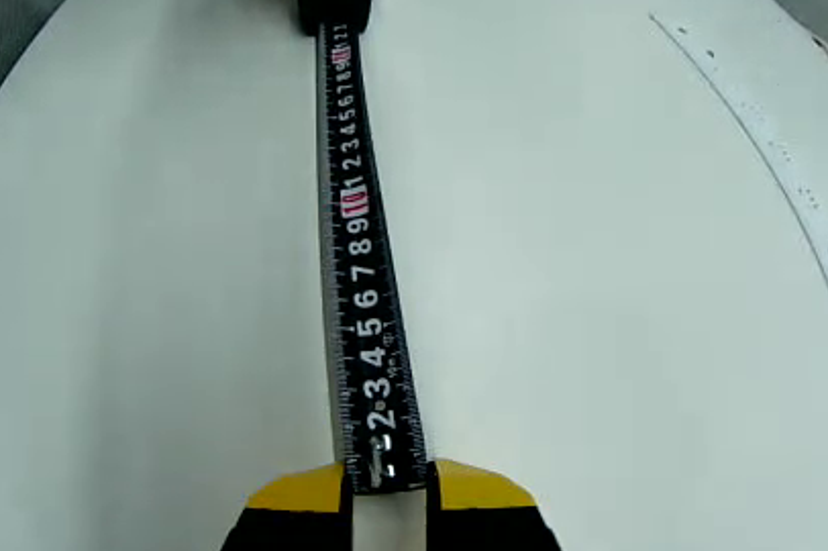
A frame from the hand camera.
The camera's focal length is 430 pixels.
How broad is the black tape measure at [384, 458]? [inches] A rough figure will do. 1
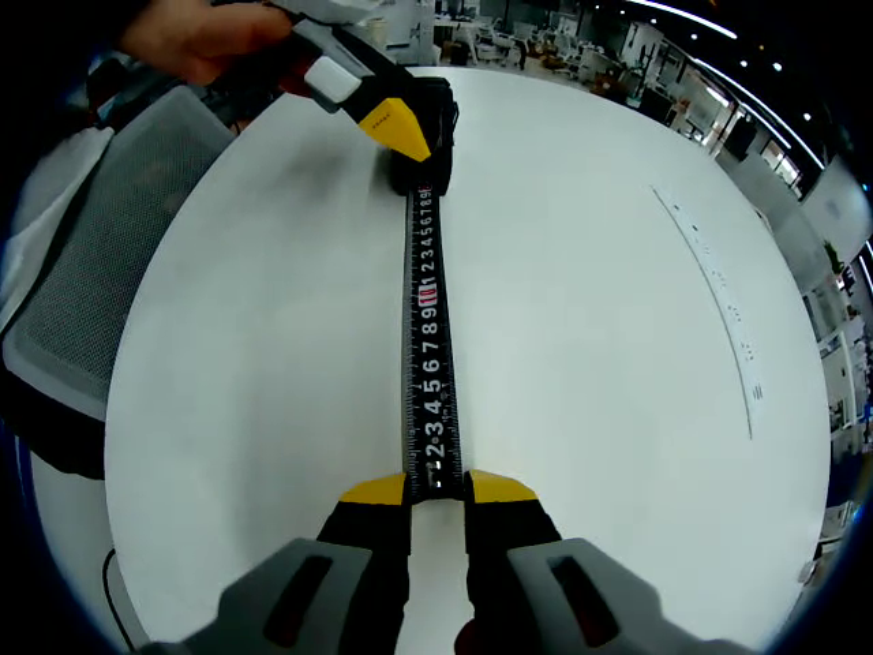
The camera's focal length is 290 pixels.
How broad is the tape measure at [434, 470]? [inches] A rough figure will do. 1
